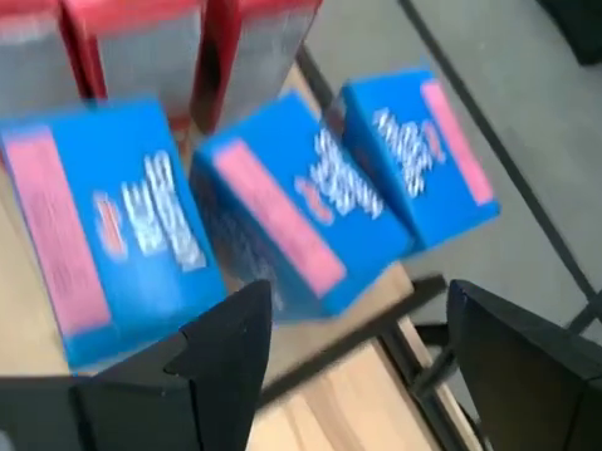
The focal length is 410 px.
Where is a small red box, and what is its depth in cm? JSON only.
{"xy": [138, 35], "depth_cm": 13.1}
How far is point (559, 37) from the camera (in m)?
2.057
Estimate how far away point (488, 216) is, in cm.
15.8
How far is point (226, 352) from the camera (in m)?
0.071
